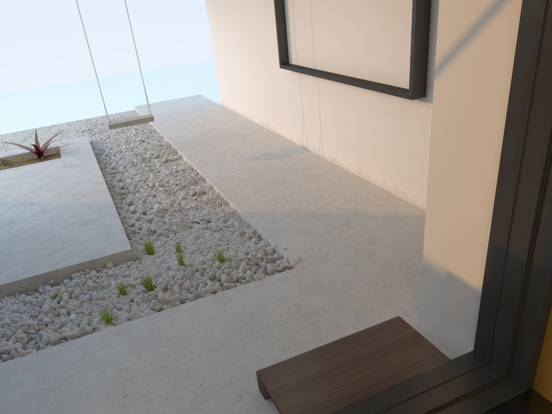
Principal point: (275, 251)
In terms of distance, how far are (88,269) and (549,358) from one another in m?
2.53

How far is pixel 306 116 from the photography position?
14.7 feet

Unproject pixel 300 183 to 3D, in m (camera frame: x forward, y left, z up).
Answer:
(3.94, -0.20, 0.57)

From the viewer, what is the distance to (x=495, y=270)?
1.63 m

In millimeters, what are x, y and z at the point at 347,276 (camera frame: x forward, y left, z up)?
(2653, -398, -138)

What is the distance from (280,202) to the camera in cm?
363

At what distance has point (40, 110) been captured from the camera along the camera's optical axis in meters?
11.7

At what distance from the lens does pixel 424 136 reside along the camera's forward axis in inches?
121

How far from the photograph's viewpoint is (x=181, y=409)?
1.92 m

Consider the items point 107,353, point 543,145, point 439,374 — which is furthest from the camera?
point 107,353

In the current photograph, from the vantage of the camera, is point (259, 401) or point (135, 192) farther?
point (135, 192)

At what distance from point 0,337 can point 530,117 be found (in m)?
2.57

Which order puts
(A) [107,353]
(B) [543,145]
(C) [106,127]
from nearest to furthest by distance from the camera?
(B) [543,145] → (A) [107,353] → (C) [106,127]

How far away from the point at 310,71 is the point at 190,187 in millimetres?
1432

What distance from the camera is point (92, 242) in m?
3.21

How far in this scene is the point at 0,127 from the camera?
10357 millimetres

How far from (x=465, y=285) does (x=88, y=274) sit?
2.23 meters

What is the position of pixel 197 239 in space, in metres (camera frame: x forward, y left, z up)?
(3.30, 0.55, 0.09)

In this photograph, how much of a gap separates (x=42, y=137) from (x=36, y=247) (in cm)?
389

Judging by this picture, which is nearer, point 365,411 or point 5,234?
point 365,411

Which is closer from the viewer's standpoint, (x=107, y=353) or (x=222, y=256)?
(x=107, y=353)

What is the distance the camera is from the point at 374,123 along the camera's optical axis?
353 centimetres

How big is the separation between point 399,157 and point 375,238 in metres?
0.73
